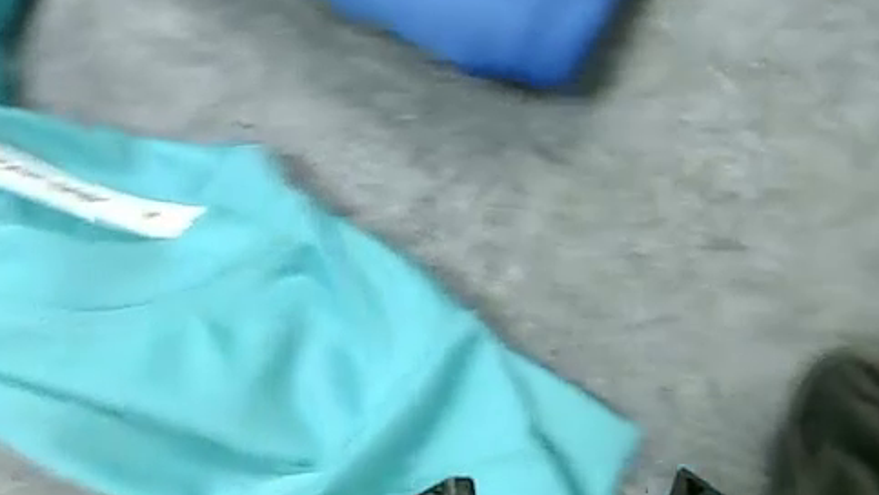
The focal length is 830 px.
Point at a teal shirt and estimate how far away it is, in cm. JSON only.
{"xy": [261, 379], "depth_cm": 20.4}
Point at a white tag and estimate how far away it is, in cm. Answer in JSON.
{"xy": [77, 191], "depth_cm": 21.1}
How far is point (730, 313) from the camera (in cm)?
22.4
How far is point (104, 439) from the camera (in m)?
0.197
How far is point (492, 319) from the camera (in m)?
0.223
